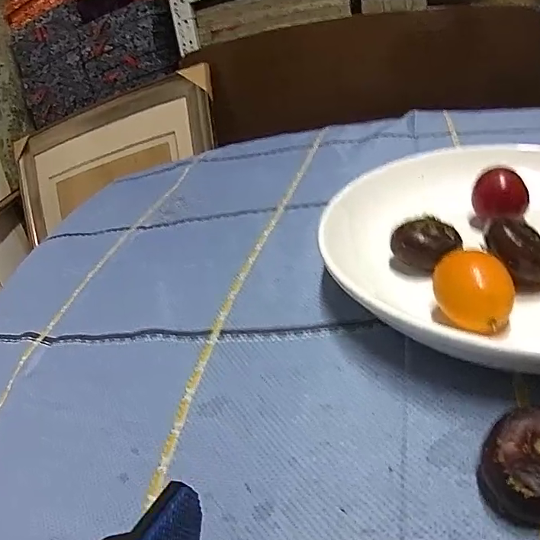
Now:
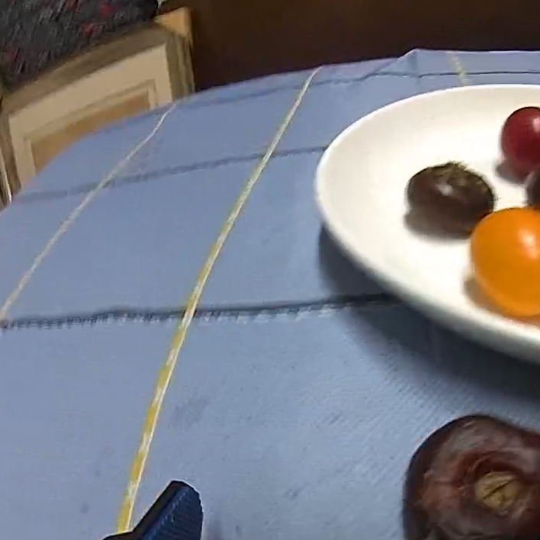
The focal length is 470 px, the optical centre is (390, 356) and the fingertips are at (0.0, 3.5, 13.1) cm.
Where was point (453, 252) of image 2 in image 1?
[424, 286]
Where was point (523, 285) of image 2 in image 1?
[473, 308]
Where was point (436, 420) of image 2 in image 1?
[405, 409]
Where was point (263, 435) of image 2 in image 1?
[270, 420]
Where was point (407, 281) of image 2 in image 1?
[388, 308]
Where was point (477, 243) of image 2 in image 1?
[438, 279]
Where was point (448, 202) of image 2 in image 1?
[422, 248]
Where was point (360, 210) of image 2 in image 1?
[355, 254]
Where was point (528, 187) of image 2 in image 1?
[485, 233]
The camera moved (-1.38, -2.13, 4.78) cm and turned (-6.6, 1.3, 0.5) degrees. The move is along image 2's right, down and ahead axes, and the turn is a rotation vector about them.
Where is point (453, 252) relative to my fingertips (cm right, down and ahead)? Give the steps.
Same point in image 1: (424, 286)
Lens distortion: small
With the camera's turn undone = (424, 286) rotated by (6.6, -1.3, -0.5) degrees = (413, 229)
Disparity in x = 413 − 453 = -40 px
Pixels from centre = 413 − 390 = 23 px
Depth = (focal length × move right − pixels from centre × move ahead) ÷ disparity = (470 × (-1.38) − 23 × 4.78) ÷ (-40) = (-648.6 − 109.94) ÷ (-40) = -758.54 ÷ (-40) = 19.0 cm
Right of the camera = (x − centre x) × depth ÷ focal length = (453 − 390) × 19.0 ÷ 470 = 2.5 cm
Down from the camera = (y − centre y) × depth ÷ focal length = (252 − 356) × 19.0 ÷ 470 = -4.2 cm
From the fingertips = (right, down, depth) − fingertips = (2.5, -4.2, 19.0) − (0.0, 3.5, 13.1) = (2.5, -7.7, 5.9) cm
Is that point where the fingertips would close? no
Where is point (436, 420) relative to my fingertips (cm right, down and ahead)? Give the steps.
Same point in image 1: (405, 409)
Lens distortion: small
With the camera's turn undone = (405, 409) rotated by (6.6, -1.3, -0.5) degrees = (394, 355)
Disparity in y = 355 − 420 = -65 px
Pixels from centre = 355 − 356 = -1 px
Depth = (focal length × move down − pixels from centre × move ahead) ÷ disparity = (470 × (-2.13) − (-1) × 4.78) ÷ (-65) = (-1001.1 − (-4.78)) ÷ (-65) = -996.32 ÷ (-65) = 15.3 cm
Right of the camera = (x − centre x) × depth ÷ focal length = (436 − 390) × 15.3 ÷ 470 = 1.5 cm
Down from the camera = (y − centre y) × depth ÷ focal length = (420 − 356) × 15.3 ÷ 470 = 2.1 cm
From the fingertips = (right, down, depth) − fingertips = (1.5, 2.1, 15.3) − (0.0, 3.5, 13.1) = (1.5, -1.4, 2.2) cm
Is that point where the fingertips would close? no
